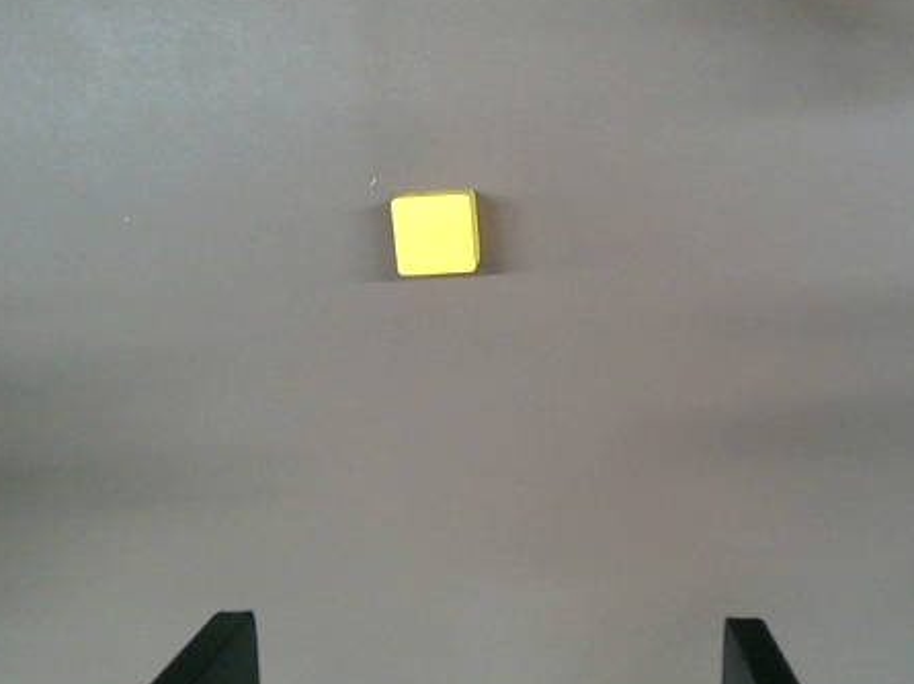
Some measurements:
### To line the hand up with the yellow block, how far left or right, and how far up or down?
Left by 57 millimeters / up by 87 millimeters

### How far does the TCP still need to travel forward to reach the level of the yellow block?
350 millimeters

